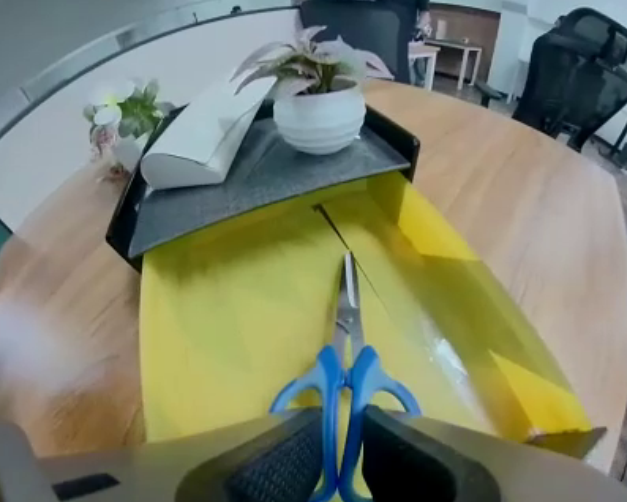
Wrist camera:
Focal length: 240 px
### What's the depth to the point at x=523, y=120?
about 747 millimetres

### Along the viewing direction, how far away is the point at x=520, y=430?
about 83 millimetres

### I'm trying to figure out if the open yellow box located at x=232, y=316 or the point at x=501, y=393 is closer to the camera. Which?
the point at x=501, y=393

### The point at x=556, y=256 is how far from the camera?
about 159 millimetres

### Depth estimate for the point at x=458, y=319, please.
about 132 millimetres

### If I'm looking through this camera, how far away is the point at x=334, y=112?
about 138 millimetres

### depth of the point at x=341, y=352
about 121 millimetres

